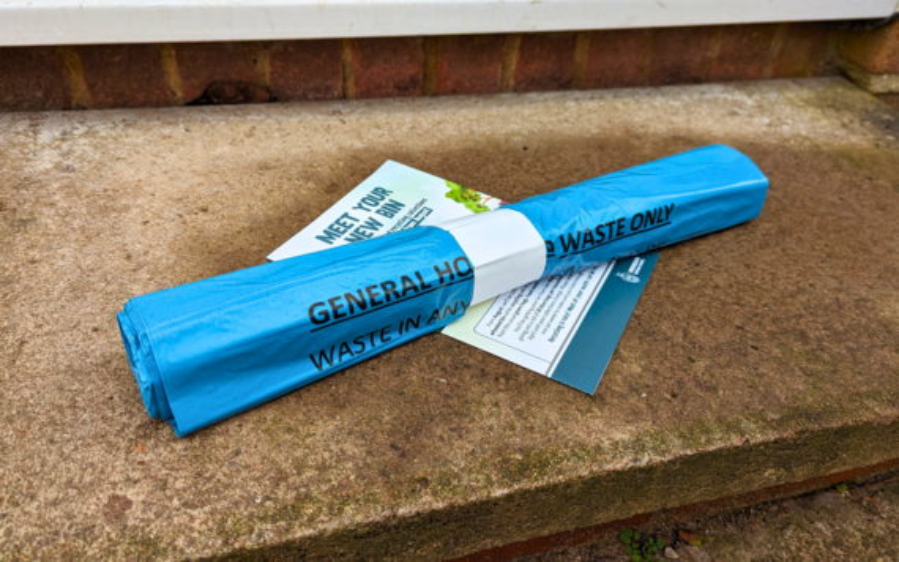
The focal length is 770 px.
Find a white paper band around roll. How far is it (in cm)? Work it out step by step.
Location: (499, 250)
Edge pixels: (458, 218), (535, 280)
Span in the image = √((535 − 458)² + (280 − 218)²) = 99 px
Physical span ≈ 7.4 cm
Distance = focal length × physical span / span in the image = 770 × 7.4 / 99 = 57.6 cm
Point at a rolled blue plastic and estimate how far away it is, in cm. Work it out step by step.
Location: (398, 288)
Edge pixels: (133, 368), (762, 174)
Span in the image = √((762 − 133)² + (368 − 174)²) = 658 px
Physical span ≈ 45.1 cm
Distance = focal length × physical span / span in the image = 770 × 45.1 / 658 = 52.8 cm
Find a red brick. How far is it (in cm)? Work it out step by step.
Location: (125, 76)
Edge pixels: (82, 63), (167, 87)
Span in the image = √((167 − 82)² + (87 − 63)²) = 88 px
Physical span ≈ 8.8 cm
Distance = focal length × physical span / span in the image = 770 × 8.8 / 88 = 77.0 cm
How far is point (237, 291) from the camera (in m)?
0.52
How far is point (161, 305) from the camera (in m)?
0.50
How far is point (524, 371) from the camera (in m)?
0.55
